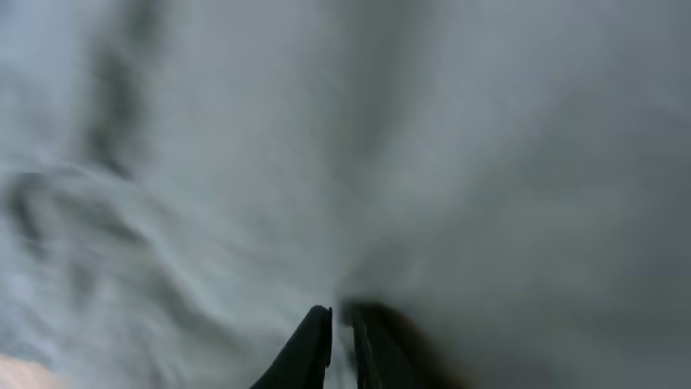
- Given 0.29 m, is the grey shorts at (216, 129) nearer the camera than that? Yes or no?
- Yes
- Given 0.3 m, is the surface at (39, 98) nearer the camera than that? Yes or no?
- Yes
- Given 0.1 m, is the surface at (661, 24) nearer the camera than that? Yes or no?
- Yes
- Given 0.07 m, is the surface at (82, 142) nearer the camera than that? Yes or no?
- No
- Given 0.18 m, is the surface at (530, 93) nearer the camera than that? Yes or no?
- Yes
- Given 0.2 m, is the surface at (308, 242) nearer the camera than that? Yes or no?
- Yes
